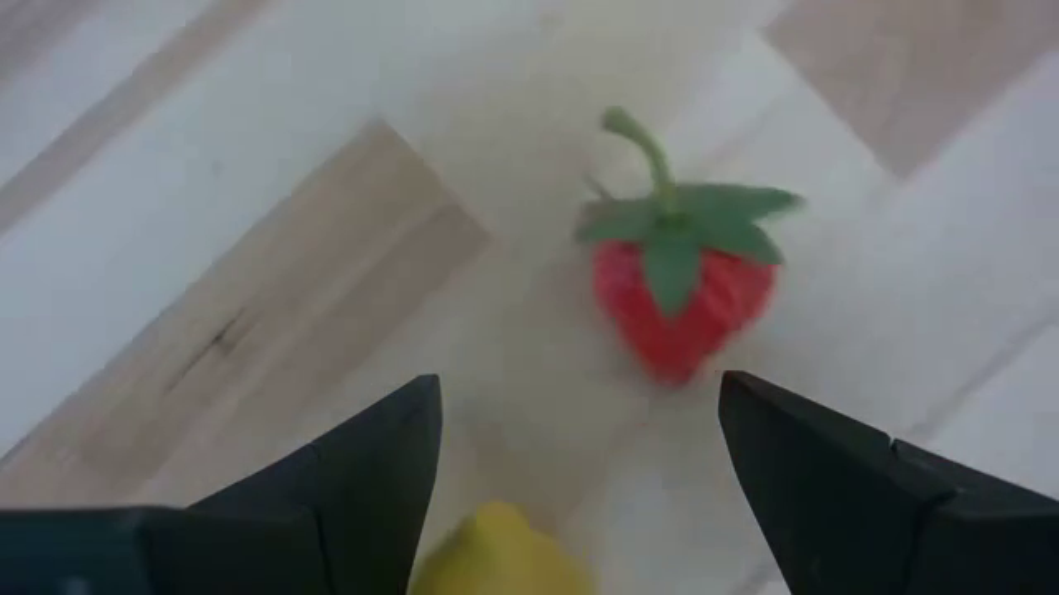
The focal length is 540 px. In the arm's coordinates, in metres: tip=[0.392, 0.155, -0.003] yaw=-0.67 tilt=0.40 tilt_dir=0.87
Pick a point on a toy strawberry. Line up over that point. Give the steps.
Toy strawberry: at (679, 285)
Going straight down, the gripper lands at: (579, 385)
Error right in the image: about 0.015 m
Error up in the image: about 0.020 m
Image right, in the arm's axes = (cos(yaw), sin(yaw)) = (cos(-0.67), sin(-0.67)) = (0.784, -0.621)
Image up, in the arm's axes = (-sin(yaw), cos(yaw)) = (0.621, 0.784)
Move = error right * image right + error up * image up = 0.015 * (0.784, -0.621) + 0.020 * (0.621, 0.784) = (0.024, 0.006) m
Target = tip + move = (0.392, 0.155) + (0.024, 0.006) = (0.416, 0.161) m
Length of the move = sqrt(0.024^2 + 0.006^2) = 0.025 m
Already lined up (within 0.02 m)? 0.025 >= 0.02, so no
